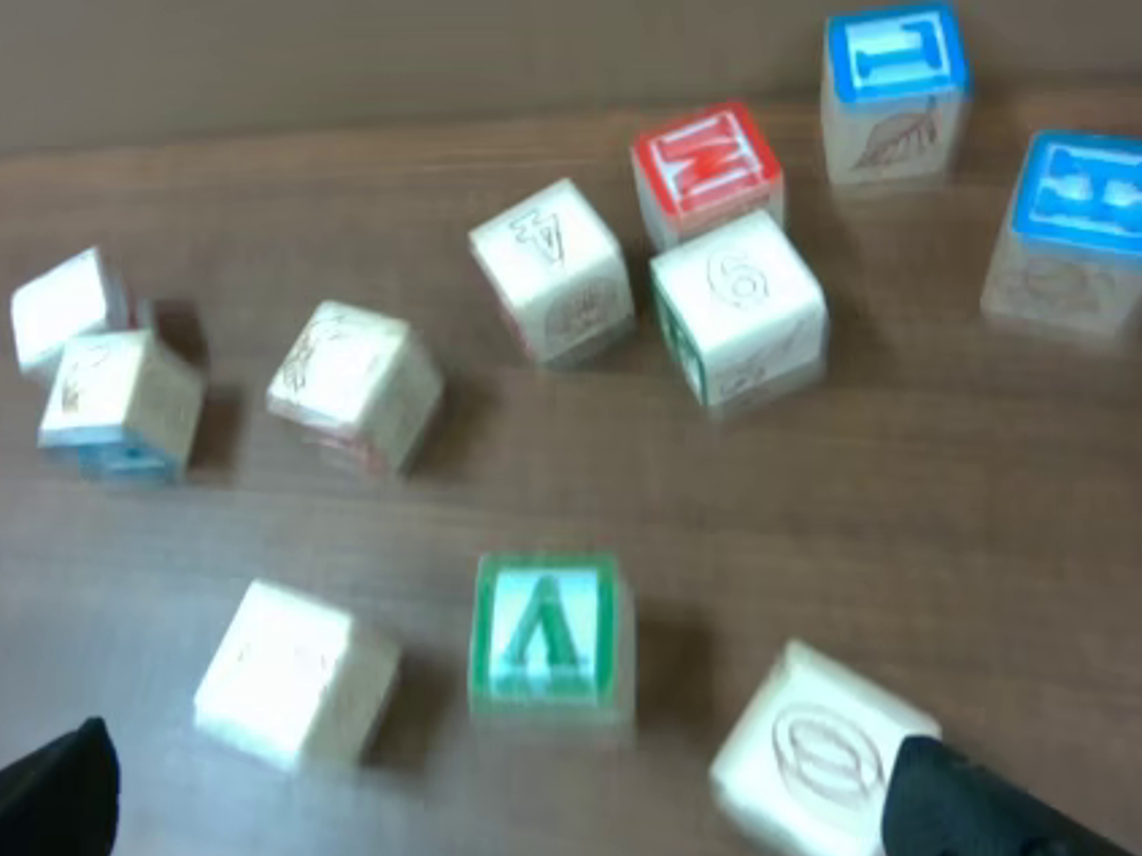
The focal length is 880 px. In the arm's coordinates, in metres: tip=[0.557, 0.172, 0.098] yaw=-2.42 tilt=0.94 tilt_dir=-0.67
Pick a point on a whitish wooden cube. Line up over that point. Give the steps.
Whitish wooden cube: pixel (800, 770)
Where the gripper would land: (621, 850)
Error right in the picture: about 0.036 m
Error up in the picture: about 0.011 m
Picture right, in the arm's axes = (cos(yaw), sin(yaw)) = (cos(-2.42), sin(-2.42)) = (-0.751, -0.661)
Picture up, in the arm's axes = (-sin(yaw), cos(yaw)) = (0.661, -0.751)
Move = error right * picture right + error up * picture up = 0.036 * (-0.751, -0.661) + 0.011 * (0.661, -0.751) = (-0.020, -0.032) m
Goal = tip + move = (0.557, 0.172) + (-0.020, -0.032) = (0.537, 0.140) m
Length of the move = sqrt((-0.020)^2 + (-0.032)^2) = 0.038 m
Lined up before the move (within 0.02 m)? 0.038 >= 0.02, so no
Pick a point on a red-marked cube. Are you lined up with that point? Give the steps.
Red-marked cube: pixel (711, 176)
Where the gripper would land: (621, 850)
Error right in the picture: about 0.035 m
Error up in the picture: about 0.150 m
Picture right, in the arm's axes = (cos(yaw), sin(yaw)) = (cos(-2.42), sin(-2.42)) = (-0.751, -0.661)
Picture up, in the arm's axes = (-sin(yaw), cos(yaw)) = (0.661, -0.751)
Move = error right * picture right + error up * picture up = 0.035 * (-0.751, -0.661) + 0.150 * (0.661, -0.751) = (0.073, -0.136) m
Goal = tip + move = (0.557, 0.172) + (0.073, -0.136) = (0.630, 0.036) m
Length of the move = sqrt(0.073^2 + (-0.136)^2) = 0.154 m
Lined up (within 0.02 m)? 0.154 >= 0.02, so no
